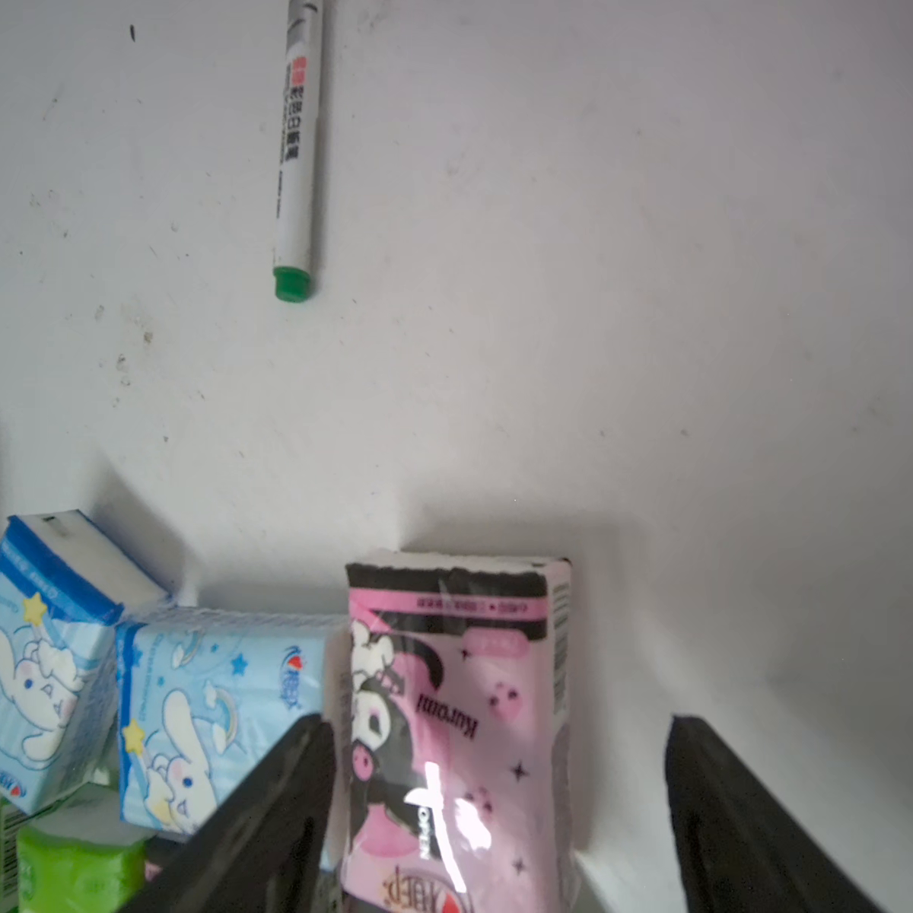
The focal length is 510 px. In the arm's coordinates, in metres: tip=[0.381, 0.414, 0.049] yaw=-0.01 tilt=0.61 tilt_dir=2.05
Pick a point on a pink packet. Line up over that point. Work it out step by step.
Pink packet: at (459, 712)
Going straight down, the gripper lands at: (502, 725)
Error right in the image ≈ -0.009 m
Error up in the image ≈ 0.002 m
Image right, in the arm's axes = (cos(yaw), sin(yaw)) = (cos(-0.01), sin(-0.01)) = (1.000, -0.010)
Image up, in the arm's axes = (-sin(yaw), cos(yaw)) = (0.010, 1.000)
Move = error right · image right + error up · image up = -0.009 · (1.000, -0.010) + 0.002 · (0.010, 1.000) = (-0.009, 0.002) m
Target = tip + move = (0.381, 0.414) + (-0.009, 0.002) = (0.372, 0.416) m
Distance to move = √((-0.009)² + 0.002²) = 0.009 m
Lined up already (within 0.02 m)? 0.009 < 0.02, so yes
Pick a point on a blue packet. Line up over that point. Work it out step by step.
Blue packet: at (221, 712)
Going straight down, the gripper lands at: (502, 725)
Error right in the image ≈ -0.078 m
Error up in the image ≈ -0.010 m, ignoring height (the point only appears above the landing spot because of the viewpoint)
Image right, in the arm's axes = (cos(yaw), sin(yaw)) = (cos(-0.01), sin(-0.01)) = (1.000, -0.010)
Image up, in the arm's axes = (-sin(yaw), cos(yaw)) = (0.010, 1.000)
Move = error right · image right + error up · image up = -0.078 · (1.000, -0.010) + (-0.010) · (0.010, 1.000) = (-0.078, -0.009) m
Target = tip + move = (0.381, 0.414) + (-0.078, -0.009) = (0.303, 0.405) m
Distance to move = √((-0.078)² + (-0.009)²) = 0.079 m
Lined up already (within 0.02 m)? 0.079 ≥ 0.02, so no
